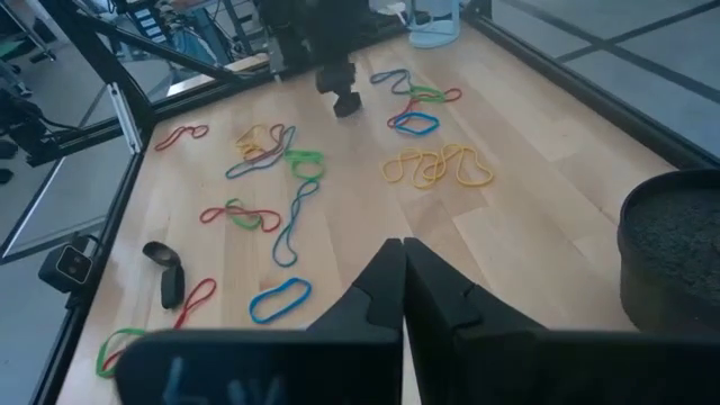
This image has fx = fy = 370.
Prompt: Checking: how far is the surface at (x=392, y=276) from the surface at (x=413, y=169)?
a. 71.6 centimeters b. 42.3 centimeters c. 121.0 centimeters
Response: b

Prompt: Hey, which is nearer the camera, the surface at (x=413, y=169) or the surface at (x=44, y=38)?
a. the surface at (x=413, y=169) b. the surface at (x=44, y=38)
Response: a

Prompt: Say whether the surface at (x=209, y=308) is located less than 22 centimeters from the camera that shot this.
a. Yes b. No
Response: b

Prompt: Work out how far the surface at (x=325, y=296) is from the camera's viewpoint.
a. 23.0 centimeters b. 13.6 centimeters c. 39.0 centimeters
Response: c

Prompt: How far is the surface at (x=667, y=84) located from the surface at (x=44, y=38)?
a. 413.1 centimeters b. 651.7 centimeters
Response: b

